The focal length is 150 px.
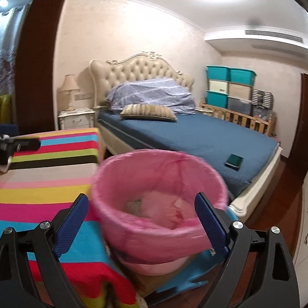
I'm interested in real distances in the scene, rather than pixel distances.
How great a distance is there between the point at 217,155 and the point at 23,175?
2.675 feet

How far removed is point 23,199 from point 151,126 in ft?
3.483

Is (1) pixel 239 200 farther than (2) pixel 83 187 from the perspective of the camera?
Yes

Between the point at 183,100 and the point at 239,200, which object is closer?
the point at 239,200

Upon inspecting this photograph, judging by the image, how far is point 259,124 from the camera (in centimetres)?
224.0

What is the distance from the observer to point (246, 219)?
1.954 feet

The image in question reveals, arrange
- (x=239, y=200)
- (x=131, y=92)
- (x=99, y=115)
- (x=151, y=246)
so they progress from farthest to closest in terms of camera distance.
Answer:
(x=99, y=115)
(x=131, y=92)
(x=239, y=200)
(x=151, y=246)

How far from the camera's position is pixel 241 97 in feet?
8.032

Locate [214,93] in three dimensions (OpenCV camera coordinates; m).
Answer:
(1.416, -1.379, 2.975)

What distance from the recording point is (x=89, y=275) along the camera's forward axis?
0.104 metres

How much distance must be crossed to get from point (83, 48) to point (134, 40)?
85.0cm

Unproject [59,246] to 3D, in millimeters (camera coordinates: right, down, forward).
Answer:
(-50, 50, 55)

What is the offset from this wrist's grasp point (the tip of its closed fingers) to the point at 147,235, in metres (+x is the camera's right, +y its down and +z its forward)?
(0.003, 0.049, 0.012)

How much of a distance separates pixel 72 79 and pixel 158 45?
166.8 centimetres

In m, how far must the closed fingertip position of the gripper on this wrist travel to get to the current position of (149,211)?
0.248

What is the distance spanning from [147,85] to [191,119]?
0.711 m

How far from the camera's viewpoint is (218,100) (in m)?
2.933

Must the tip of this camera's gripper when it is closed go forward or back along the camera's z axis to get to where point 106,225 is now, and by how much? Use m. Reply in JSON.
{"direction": "forward", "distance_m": 0.033}

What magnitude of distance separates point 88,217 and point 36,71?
3.115 feet

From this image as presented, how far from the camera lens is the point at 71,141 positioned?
1.390 ft

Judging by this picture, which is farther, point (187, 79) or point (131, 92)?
point (187, 79)

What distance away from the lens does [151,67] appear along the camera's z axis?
212.6 cm

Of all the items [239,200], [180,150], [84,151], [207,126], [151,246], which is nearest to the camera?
[151,246]

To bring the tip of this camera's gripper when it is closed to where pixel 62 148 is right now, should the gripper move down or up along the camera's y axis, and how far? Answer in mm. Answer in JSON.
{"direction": "up", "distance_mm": 56}

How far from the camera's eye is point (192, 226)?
152 millimetres

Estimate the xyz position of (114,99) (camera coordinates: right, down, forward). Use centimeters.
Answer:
(-47.7, -66.9, 165.0)

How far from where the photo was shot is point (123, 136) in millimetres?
1313
